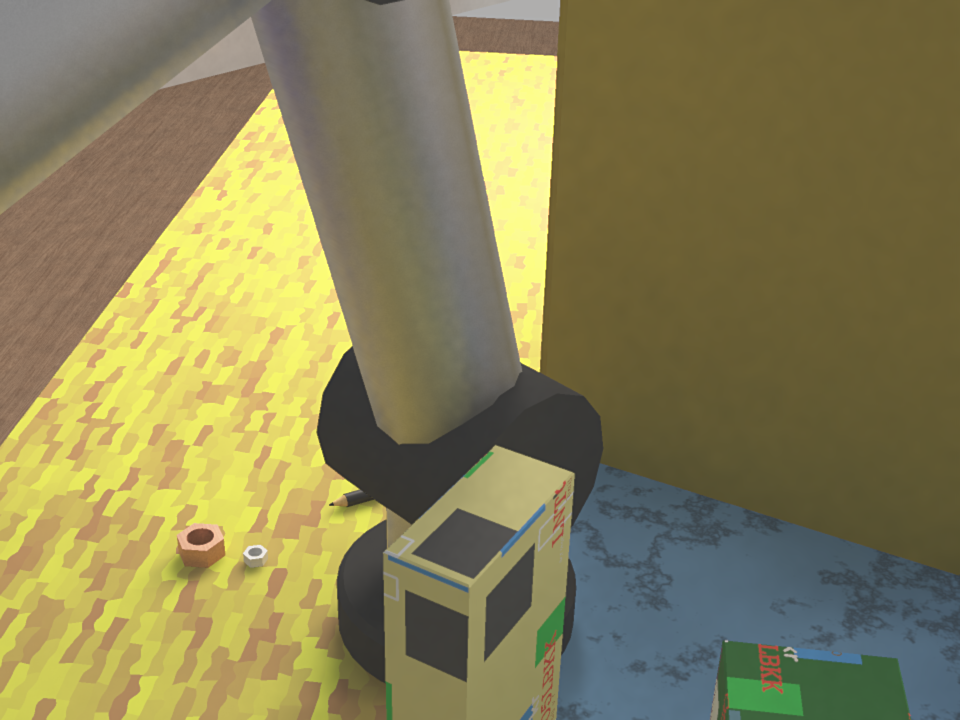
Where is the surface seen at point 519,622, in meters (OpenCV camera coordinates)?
(0.017, 0.111, 0.535)

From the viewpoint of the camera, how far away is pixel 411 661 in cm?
51.5

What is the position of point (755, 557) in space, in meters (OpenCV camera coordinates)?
(0.173, 0.124, 0.796)

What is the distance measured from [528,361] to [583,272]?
0.192 m

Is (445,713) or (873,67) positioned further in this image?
(873,67)

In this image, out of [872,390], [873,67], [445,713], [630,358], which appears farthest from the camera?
[630,358]

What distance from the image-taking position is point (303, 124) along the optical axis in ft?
1.685

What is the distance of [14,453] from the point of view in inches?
34.41

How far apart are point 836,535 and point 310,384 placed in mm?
397

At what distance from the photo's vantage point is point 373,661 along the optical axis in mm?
688

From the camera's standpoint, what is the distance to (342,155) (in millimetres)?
516

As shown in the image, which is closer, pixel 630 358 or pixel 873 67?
pixel 873 67

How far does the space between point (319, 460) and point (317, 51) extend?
43.6 centimetres

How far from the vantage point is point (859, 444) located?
77.7 cm

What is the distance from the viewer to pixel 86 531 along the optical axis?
802 millimetres

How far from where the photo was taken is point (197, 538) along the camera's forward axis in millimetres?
789

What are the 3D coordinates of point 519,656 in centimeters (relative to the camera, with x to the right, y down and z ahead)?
(1.7, 12.8, 54.7)

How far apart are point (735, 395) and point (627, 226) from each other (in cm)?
12.8

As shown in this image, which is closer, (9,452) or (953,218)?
(953,218)

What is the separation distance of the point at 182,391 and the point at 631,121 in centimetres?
40.3

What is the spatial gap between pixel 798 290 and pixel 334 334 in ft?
1.356

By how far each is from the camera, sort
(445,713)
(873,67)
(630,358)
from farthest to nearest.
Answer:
1. (630,358)
2. (873,67)
3. (445,713)

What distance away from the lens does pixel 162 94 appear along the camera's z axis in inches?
170.34
